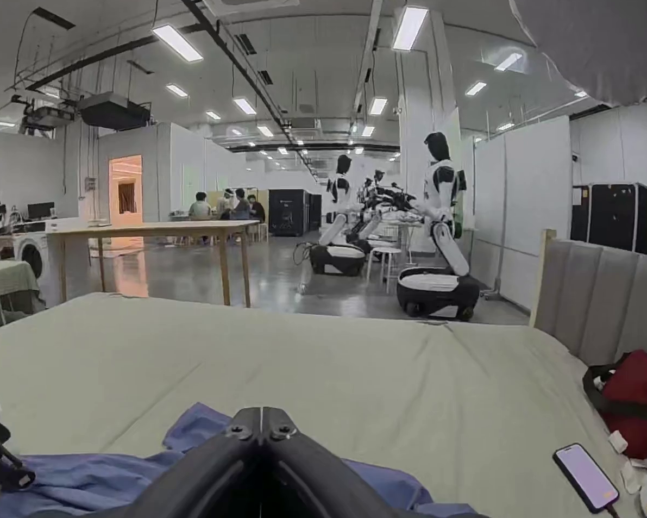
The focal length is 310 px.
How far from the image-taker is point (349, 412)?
21.85 inches

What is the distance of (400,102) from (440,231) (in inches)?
174.64

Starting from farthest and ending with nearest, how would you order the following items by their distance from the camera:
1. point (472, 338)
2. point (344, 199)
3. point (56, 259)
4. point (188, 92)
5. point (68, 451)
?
1. point (188, 92)
2. point (344, 199)
3. point (56, 259)
4. point (472, 338)
5. point (68, 451)

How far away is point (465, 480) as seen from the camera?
37.3cm

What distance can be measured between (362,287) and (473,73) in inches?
273.60

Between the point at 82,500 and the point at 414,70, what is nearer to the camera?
the point at 82,500

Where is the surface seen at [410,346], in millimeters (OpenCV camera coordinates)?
(270, 257, 891)

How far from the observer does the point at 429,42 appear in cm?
519.4

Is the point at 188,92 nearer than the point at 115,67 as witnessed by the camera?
No

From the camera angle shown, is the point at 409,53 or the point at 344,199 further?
the point at 409,53

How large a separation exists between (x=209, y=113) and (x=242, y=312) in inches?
352.06

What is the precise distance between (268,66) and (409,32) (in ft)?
17.340

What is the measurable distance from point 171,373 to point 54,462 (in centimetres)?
36.2

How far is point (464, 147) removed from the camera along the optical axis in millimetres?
4039

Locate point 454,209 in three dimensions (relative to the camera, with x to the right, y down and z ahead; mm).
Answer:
(1190, -449, 2645)

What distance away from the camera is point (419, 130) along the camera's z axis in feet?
18.337

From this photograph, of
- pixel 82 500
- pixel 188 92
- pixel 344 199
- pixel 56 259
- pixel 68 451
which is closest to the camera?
pixel 82 500

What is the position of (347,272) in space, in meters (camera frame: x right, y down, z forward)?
(0.310, 0.171, 3.969)

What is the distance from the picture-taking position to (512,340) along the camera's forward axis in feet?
3.026

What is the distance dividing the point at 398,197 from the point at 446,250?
0.631 m

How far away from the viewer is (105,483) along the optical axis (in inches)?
10.84

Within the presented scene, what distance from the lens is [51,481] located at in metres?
0.234

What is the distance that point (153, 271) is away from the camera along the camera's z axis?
13.816 feet
